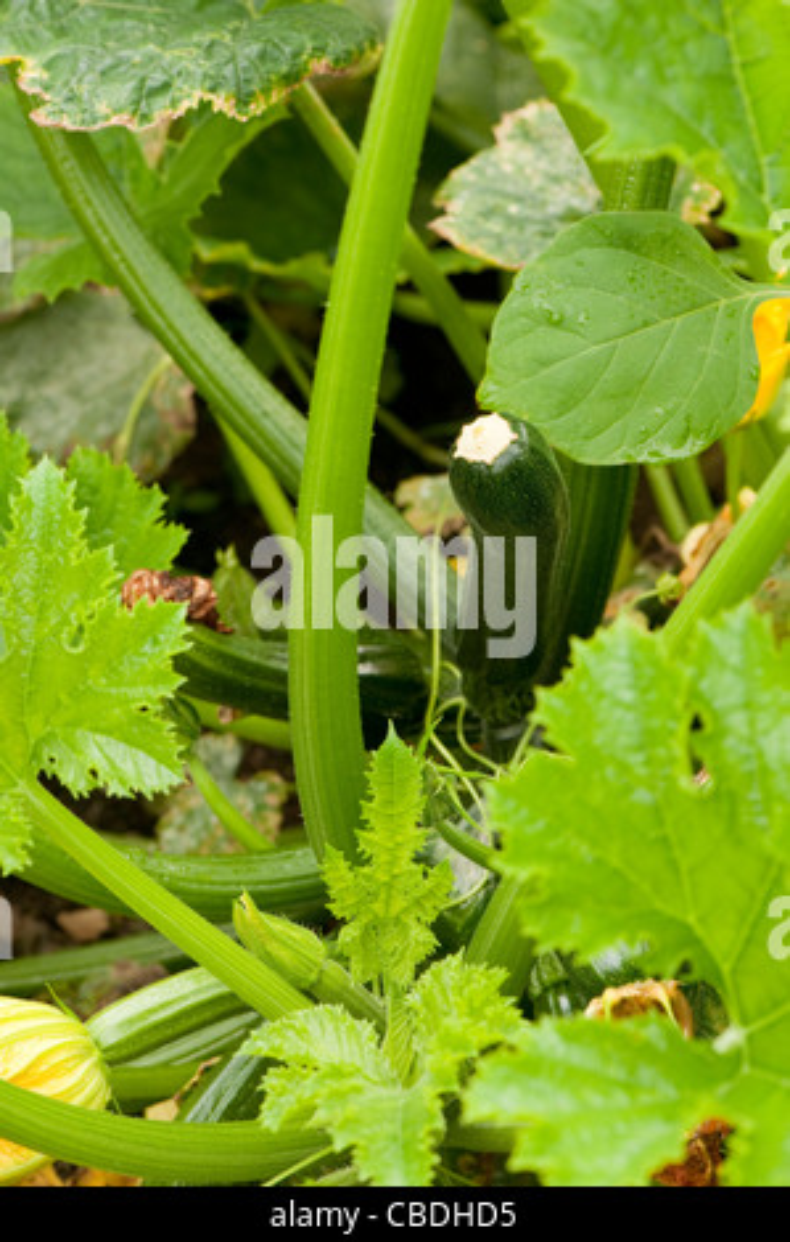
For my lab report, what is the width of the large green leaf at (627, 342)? 3.4 in.
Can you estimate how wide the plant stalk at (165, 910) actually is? 0.5 in.
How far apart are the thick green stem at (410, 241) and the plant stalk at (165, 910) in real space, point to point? 18.3 in.
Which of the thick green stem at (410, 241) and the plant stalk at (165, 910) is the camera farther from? The thick green stem.
